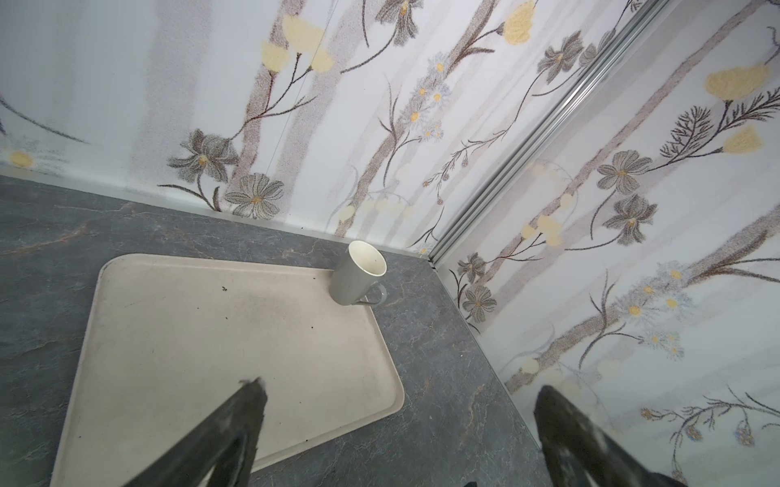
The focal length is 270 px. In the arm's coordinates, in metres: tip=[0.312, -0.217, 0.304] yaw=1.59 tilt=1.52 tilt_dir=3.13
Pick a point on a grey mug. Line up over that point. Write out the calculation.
Grey mug: at (356, 278)
Spot straight below the gripper: below the image
Gap right in the image ≈ 0.063 m
Gap up in the image ≈ 0.324 m
Image right, in the arm's axes = (cos(yaw), sin(yaw)) = (cos(1.59), sin(1.59)) = (-0.019, 1.000)
Image up, in the arm's axes = (-sin(yaw), cos(yaw)) = (-1.000, -0.019)
Move = gap right · image right + gap up · image up = 0.063 · (-0.019, 1.000) + 0.324 · (-1.000, -0.019) = (-0.325, 0.057) m
Target = tip + move = (0.312, -0.217) + (-0.325, 0.057) = (-0.013, -0.160) m
Distance to move = √((-0.325)² + 0.057²) = 0.330 m
Lined up already (within 0.02 m)? 0.330 ≥ 0.02, so no
